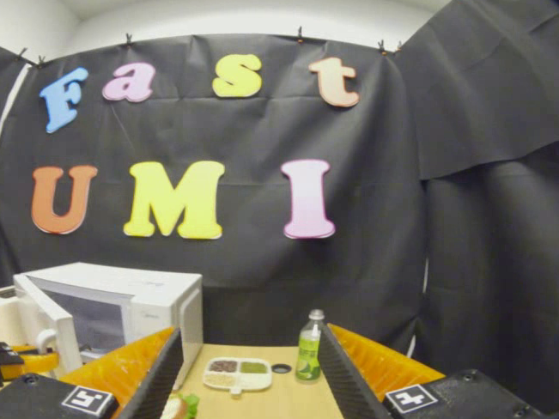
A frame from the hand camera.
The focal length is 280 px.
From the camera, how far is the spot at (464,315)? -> 637 mm
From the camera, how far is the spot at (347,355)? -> 109 mm
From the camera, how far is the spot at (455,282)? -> 714 mm
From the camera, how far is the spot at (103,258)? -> 827 mm
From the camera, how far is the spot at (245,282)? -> 880 mm
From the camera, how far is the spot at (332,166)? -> 939 mm
